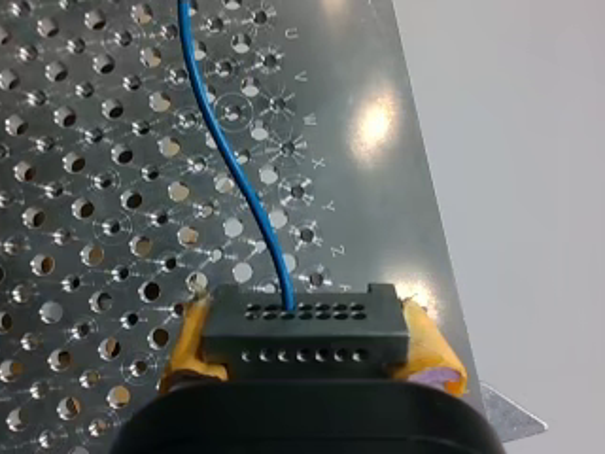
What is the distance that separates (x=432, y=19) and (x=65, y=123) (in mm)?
173

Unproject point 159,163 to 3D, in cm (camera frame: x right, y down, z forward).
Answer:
(-6.2, -2.7, 24.6)

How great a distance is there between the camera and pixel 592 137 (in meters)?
0.280

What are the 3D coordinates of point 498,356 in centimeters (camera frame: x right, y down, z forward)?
(9.2, 6.1, 26.9)

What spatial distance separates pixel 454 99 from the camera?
0.272 meters

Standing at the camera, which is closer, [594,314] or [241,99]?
[241,99]

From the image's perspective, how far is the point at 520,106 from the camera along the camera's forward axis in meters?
0.277

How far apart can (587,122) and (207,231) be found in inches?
7.49

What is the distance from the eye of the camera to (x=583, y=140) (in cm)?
28.0

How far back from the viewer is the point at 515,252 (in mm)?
272

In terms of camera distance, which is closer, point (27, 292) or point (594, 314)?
point (27, 292)

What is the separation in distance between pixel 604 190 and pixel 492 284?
0.238 feet

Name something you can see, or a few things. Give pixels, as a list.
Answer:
- black connector (303, 331)

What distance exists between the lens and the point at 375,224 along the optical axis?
25.4 centimetres

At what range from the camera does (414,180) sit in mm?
258

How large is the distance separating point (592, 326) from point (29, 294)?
0.256 meters

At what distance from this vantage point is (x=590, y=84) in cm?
28.2
